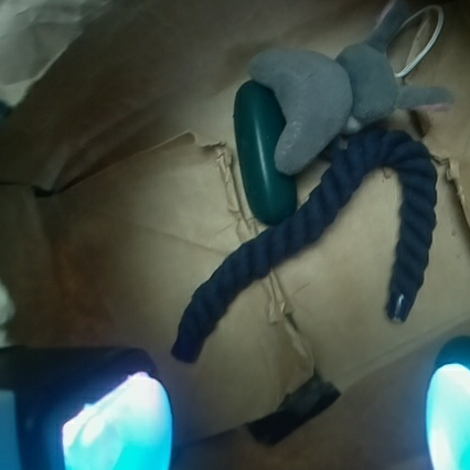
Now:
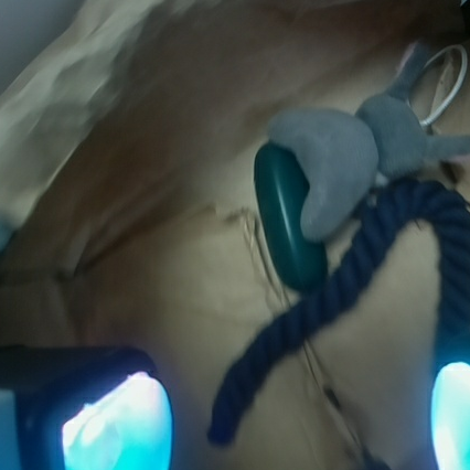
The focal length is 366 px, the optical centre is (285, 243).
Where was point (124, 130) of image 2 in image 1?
[111, 50]
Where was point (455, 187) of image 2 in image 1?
[421, 139]
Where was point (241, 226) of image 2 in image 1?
[217, 158]
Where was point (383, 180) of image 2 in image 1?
[355, 124]
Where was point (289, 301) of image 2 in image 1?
[258, 232]
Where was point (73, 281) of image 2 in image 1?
[49, 201]
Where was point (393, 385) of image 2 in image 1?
[348, 319]
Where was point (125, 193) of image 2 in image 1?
[107, 117]
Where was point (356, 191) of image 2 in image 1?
[329, 129]
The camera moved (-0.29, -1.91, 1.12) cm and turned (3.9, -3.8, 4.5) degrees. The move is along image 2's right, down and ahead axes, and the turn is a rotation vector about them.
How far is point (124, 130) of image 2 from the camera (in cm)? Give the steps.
Match in image 1: (111, 50)
Lens distortion: too large to triangulate
Depth ≈ 14.3 cm
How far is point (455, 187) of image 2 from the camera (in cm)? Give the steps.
Match in image 1: (421, 139)
Lens distortion: small
Corrected for the turn = (421, 139) rotated by (-3.9, 3.8, -4.5) degrees = (439, 152)
Disparity in y = 152 − 187 = -35 px
Pixels from centre = 152 − 243 = -91 px
Depth = (focal length × move down − pixels from centre × move ahead) / disparity = (366 × (-1.91) − (-91) × 1.12) / (-35) = (-699.06 − (-101.92)) / (-35) = -597.14 / (-35) = 17.1 cm
